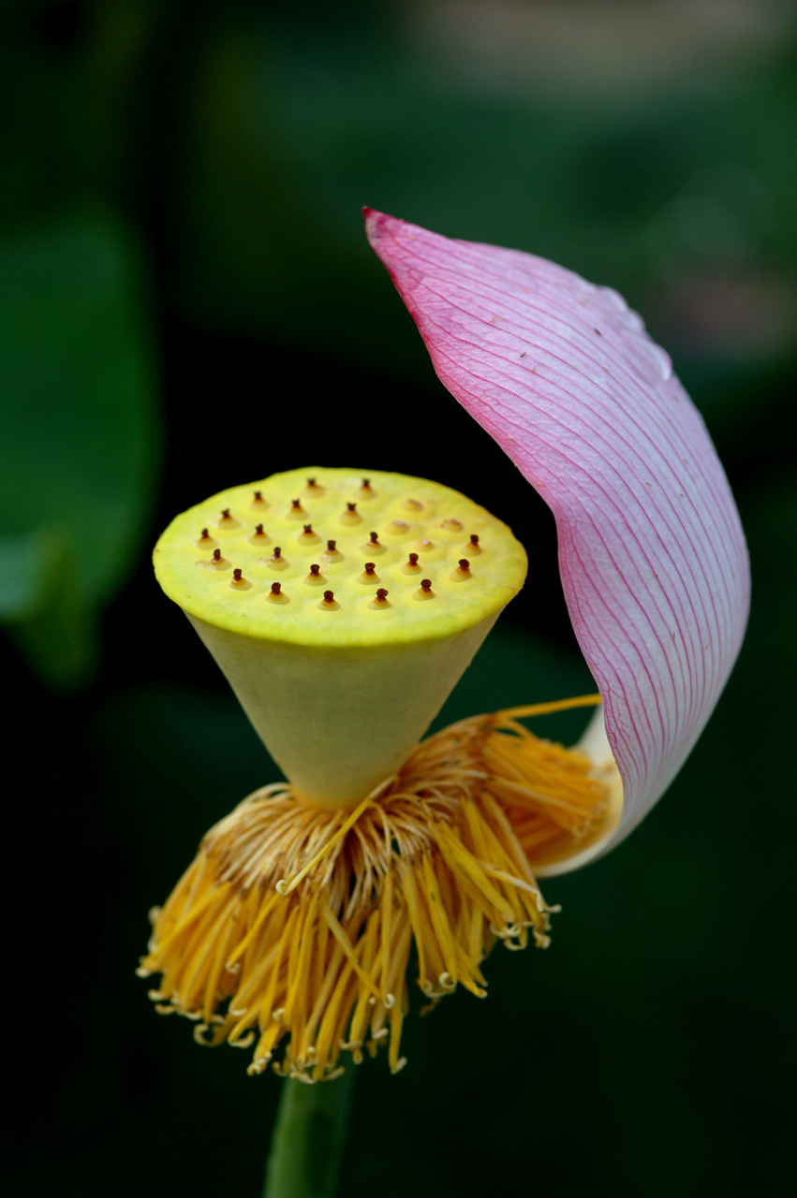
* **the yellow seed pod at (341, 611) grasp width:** 0.03 m.
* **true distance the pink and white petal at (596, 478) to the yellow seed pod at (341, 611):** 0.03 m.
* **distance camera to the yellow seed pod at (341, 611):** 0.16 m.
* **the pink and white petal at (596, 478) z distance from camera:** 0.15 m.
